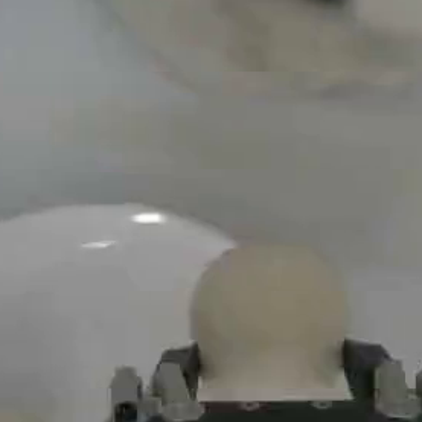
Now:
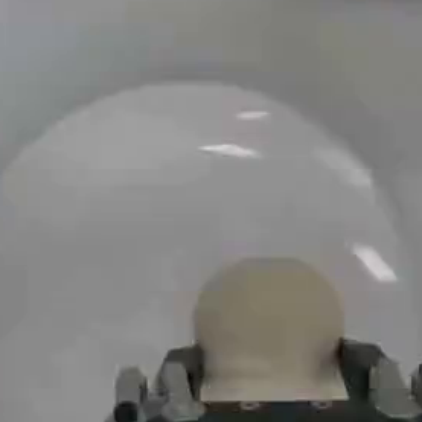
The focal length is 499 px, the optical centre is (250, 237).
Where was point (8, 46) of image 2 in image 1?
out of view
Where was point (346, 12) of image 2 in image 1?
[261, 110]
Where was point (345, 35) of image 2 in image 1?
[260, 134]
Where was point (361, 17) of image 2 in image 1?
[278, 113]
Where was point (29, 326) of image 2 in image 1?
out of view
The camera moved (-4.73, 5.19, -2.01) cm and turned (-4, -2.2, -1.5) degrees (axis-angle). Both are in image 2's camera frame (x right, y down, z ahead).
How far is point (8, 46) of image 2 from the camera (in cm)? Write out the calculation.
Match in image 1: out of view, so can't triangulate
Depth by eye ≈ 29.9 cm
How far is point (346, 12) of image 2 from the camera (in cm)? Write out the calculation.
Match in image 1: (261, 110)
Lens distortion: small
Corrected for the turn = (261, 110) rotated by (4, 2.2, 1.5) degrees = (284, 73)
Parallax in x = 284 − 346 = -62 px
Pixels from centre = 284 − 250 = 34 px
Depth = (focal length × move right − pixels from centre × move ahead) / parallax = (499 × (-4.73) − 34 × (-2.01)) / (-62) = (-2360.27 − (-68.34)) / (-62) = -2291.93 / (-62) = 37.0 cm
